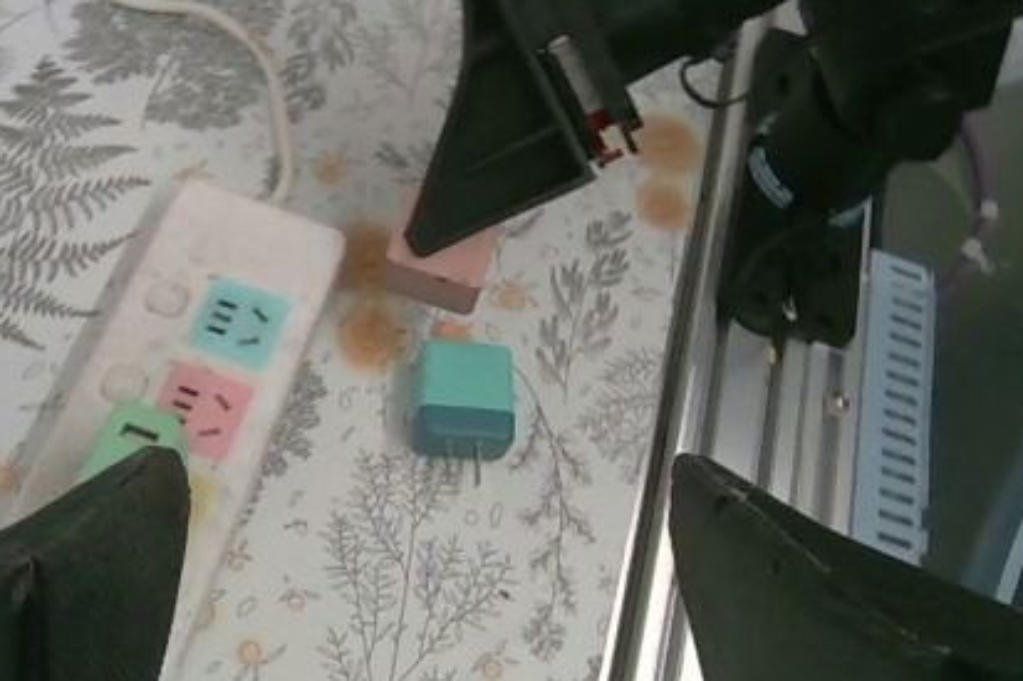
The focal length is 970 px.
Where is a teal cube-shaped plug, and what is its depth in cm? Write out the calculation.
Position in the image: (461, 377)
Edges: (463, 342), (463, 456)
Size in the image = 456 - 342 = 114 px
Actual size ≈ 4.9 cm
Depth = focal length × actual size / size in the image = 970 × 4.9 / 114 = 41.7 cm
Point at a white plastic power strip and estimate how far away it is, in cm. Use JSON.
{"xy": [209, 328], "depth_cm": 39.9}
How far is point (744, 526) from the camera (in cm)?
11.1
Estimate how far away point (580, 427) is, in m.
0.443
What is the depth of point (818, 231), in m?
0.500
